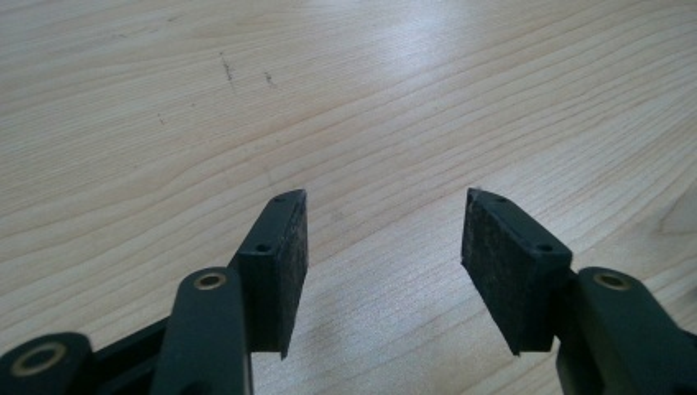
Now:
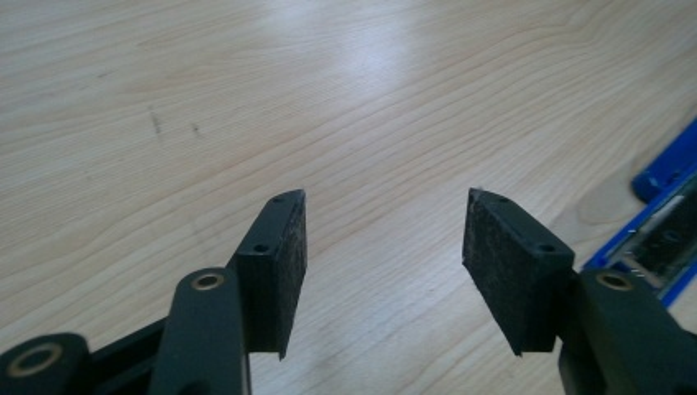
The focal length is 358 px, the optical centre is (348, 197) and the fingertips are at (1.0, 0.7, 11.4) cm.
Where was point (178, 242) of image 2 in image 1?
[254, 192]
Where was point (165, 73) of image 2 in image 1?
[235, 19]
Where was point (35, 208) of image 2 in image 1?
[111, 147]
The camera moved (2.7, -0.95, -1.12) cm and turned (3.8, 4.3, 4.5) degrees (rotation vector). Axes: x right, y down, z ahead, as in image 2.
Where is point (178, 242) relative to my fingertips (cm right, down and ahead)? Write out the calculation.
In image 1: (254, 192)
Lens distortion: small
With the camera's turn undone = (254, 192) rotated by (-3.8, -4.3, -4.5) degrees = (225, 225)
Shift in x = 225 − 178 = 47 px
Pixels from centre = 225 − 348 = -123 px
Depth = (focal length × move right − pixels from centre × move ahead) ÷ shift = (358 × 2.7 − (-123) × (-1.12)) ÷ 47 = (966.6 − 137.76) ÷ 47 = 828.84 ÷ 47 = 17.6 cm
Right of the camera = (x − centre x) × depth ÷ focal length = (178 − 348) × 17.6 ÷ 358 = -8.4 cm
Down from the camera = (y − centre y) × depth ÷ focal length = (242 − 197) × 17.6 ÷ 358 = 2.2 cm
From the fingertips = (right, down, depth) − fingertips = (-8.4, 2.2, 17.6) − (1.0, 0.7, 11.4) = (-9.4, 1.5, 6.2) cm
Between the fingers? no
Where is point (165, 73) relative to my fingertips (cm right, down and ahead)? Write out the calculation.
In image 1: (235, 19)
Lens distortion: small
With the camera's turn undone = (235, 19) rotated by (-3.8, -4.3, -4.5) degrees = (196, 54)
Shift in x = 196 − 165 = 31 px
Pixels from centre = 196 − 348 = -152 px
Depth = (focal length × move right − pixels from centre × move ahead) ÷ shift = (358 × 2.7 − (-152) × (-1.12)) ÷ 31 = (966.6 − 170.24) ÷ 31 = 796.36 ÷ 31 = 25.7 cm
Right of the camera ≈ -13.3 cm
Down from the camera ≈ -9.0 cm
From the fingertips = (right, down, depth) − fingertips = (-13.3, -9.0, 25.7) − (1.0, 0.7, 11.4) = (-14.3, -9.7, 14.3) cm
Between the fingers? no
